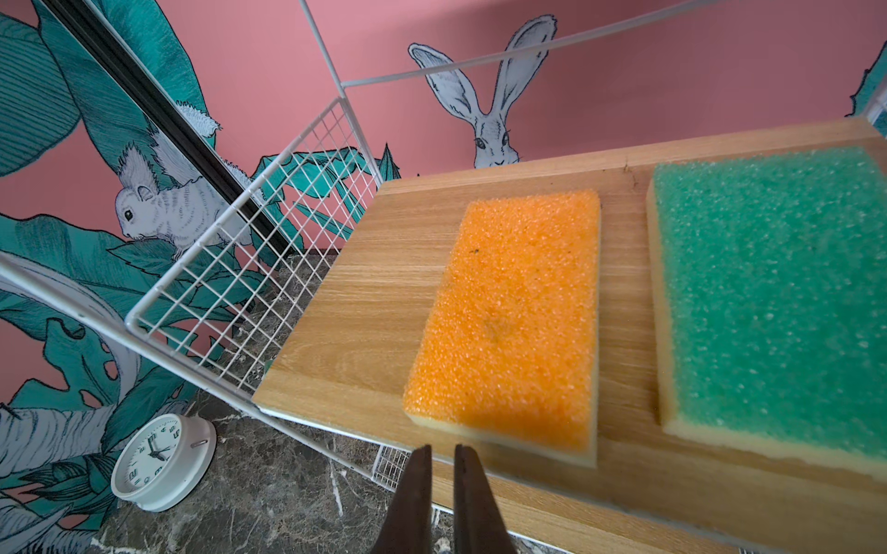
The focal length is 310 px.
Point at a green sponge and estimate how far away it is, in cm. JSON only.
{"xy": [777, 297], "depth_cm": 9.9}
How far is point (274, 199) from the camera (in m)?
0.639
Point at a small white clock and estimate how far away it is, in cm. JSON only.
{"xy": [160, 460], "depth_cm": 42.3}
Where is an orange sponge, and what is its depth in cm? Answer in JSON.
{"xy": [518, 316], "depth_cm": 12.5}
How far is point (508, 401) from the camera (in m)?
0.108
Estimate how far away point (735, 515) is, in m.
0.088
